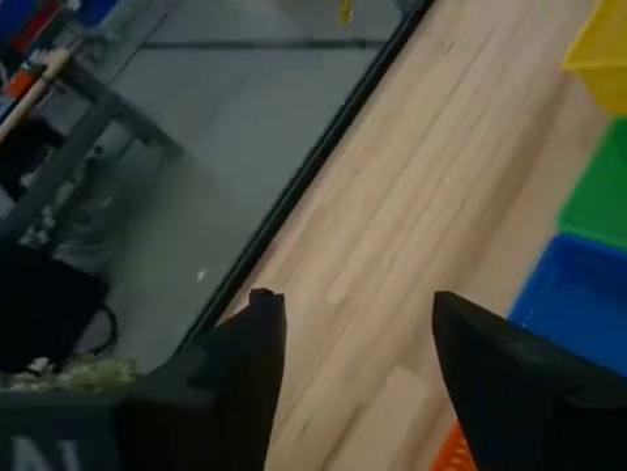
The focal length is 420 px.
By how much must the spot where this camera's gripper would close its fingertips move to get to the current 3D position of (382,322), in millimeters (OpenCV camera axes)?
(57, 69, 323)

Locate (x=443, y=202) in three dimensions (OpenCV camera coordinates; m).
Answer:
(0.143, -0.037, 0.462)

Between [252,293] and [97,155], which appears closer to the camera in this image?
[252,293]

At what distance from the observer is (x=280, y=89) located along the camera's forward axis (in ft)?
7.83

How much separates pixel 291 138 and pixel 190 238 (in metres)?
0.71

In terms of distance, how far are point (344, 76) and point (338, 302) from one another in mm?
1891

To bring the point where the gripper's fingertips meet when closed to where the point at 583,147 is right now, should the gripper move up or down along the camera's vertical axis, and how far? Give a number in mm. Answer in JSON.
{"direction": "up", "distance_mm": 107}

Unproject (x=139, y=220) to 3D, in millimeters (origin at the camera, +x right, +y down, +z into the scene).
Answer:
(-1006, -86, 2475)

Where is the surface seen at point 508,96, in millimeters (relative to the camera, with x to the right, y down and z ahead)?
(226, -161, 482)

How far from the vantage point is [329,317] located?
1.542 ft

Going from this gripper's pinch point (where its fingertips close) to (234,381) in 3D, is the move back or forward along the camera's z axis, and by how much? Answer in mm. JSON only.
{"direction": "back", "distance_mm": 45}

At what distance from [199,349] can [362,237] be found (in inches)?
17.14

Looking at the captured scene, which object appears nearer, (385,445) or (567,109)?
(385,445)

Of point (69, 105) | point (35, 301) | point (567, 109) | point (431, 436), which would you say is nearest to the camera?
point (431, 436)

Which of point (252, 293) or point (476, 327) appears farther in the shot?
point (252, 293)

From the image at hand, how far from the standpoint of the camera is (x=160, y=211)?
7.872ft

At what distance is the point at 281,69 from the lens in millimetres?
2488

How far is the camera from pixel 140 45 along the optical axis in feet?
12.59

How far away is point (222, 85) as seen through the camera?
2.77 m

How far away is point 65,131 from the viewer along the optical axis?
2.43 meters

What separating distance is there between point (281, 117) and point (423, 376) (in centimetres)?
202.5

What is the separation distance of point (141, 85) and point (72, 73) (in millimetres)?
1356

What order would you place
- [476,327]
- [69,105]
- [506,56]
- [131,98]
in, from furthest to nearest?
[131,98] → [69,105] → [506,56] → [476,327]

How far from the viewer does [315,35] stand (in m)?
2.50

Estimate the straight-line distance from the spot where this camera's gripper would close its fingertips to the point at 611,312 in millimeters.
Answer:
307

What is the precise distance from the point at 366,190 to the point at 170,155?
2.38 m

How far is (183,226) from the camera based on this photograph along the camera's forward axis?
220.0 cm
